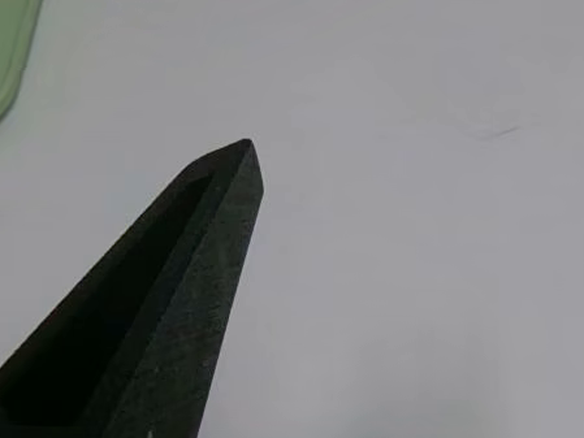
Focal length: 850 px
**Question:** From where the camera sits, does point (158,420) lie nearer than point (501,95)?
**Answer:** Yes.

**Question:** What's the distance to point (163,259) from the camera position? Reply in plain English.
**Answer:** The depth is 102 mm.

**Question:** Could you estimate how far point (264,412) is from the camera? Reply in plain English.
**Answer:** Around 299 mm.

**Question:** Can you measure point (501,95) to point (163,259)? Reply in plain English.
**Answer:** Approximately 296 mm.

